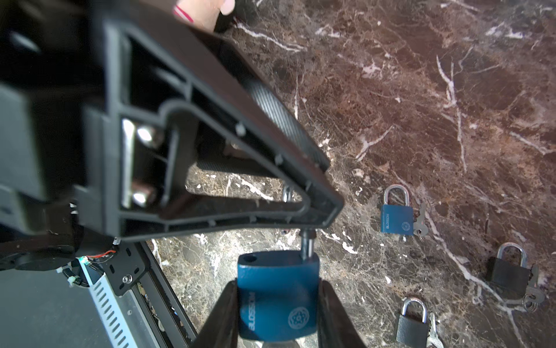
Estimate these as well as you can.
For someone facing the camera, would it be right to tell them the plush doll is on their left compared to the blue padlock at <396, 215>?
No.
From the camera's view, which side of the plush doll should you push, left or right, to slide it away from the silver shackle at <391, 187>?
Right.
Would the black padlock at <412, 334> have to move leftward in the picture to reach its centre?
Yes.
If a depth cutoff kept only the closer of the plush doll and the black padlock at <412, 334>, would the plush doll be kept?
No.
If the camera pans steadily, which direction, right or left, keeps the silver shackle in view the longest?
Right.
